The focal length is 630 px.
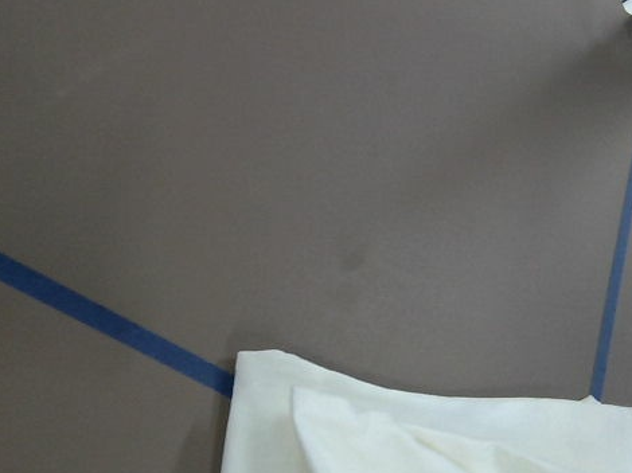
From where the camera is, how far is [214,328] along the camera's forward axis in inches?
10.84

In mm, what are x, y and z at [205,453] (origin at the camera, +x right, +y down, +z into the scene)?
(-47, 91, 257)

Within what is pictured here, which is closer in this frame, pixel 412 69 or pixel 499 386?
pixel 499 386

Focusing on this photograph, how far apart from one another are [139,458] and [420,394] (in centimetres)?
14.3

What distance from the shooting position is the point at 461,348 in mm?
337

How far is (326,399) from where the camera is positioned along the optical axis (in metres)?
0.28

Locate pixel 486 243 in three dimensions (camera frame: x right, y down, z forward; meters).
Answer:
(0.099, 0.004, 0.368)

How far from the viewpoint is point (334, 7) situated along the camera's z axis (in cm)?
36.4

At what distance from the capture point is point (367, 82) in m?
0.36

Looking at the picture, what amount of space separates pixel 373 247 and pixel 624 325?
19.2 centimetres

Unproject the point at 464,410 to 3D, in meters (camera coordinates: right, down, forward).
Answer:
(0.078, 0.091, 0.326)

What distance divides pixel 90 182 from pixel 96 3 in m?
0.09

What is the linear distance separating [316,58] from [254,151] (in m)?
0.07

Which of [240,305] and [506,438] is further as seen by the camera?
[506,438]

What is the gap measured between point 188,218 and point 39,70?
90 millimetres

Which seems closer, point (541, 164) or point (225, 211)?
point (225, 211)

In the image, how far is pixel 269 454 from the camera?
0.876 feet

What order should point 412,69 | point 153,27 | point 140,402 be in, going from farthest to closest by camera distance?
point 412,69
point 153,27
point 140,402

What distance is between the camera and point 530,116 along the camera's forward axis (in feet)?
1.37

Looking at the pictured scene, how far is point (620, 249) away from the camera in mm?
424

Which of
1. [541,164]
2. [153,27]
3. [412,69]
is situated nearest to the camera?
[153,27]

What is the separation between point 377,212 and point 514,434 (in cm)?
14.1

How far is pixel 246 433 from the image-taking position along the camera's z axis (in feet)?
0.87
